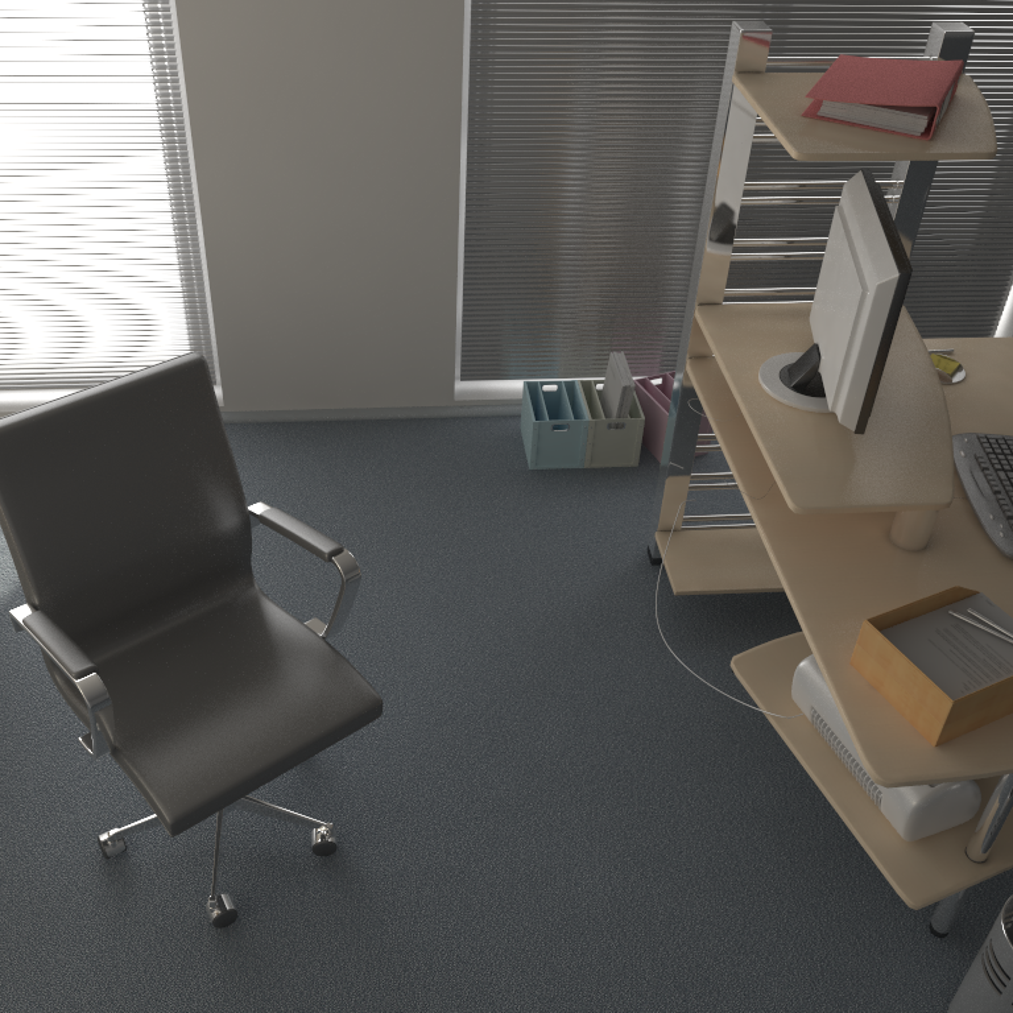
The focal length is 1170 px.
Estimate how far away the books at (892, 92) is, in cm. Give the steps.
Opposite edges: (816, 81), (948, 105)
Physical span: about 28.2 cm
Span in pixels = sqrt((948 - 816)^2 + (105 - 81)^2) = 134 px
Depth = focal length * physical span / span in pixels = 1170 * 28.2 / 134 = 246.2 cm
